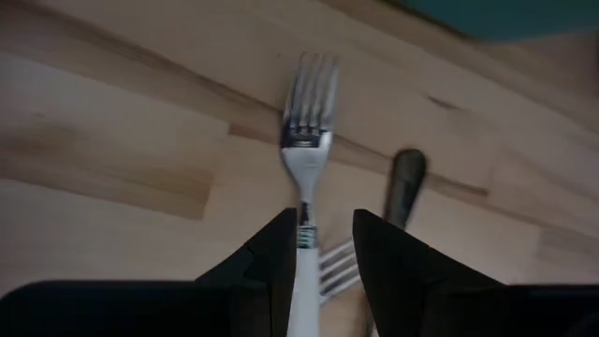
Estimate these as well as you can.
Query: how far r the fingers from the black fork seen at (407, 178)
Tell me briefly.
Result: 0.072m away.
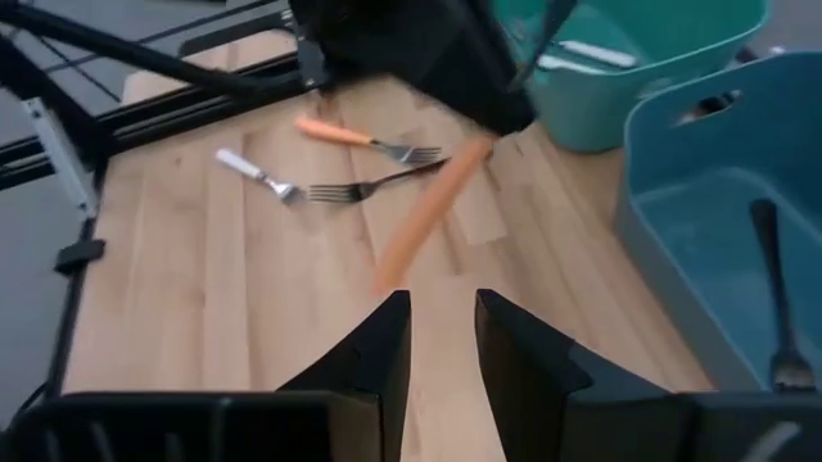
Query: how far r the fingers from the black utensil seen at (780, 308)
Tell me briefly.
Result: 0.363m away.
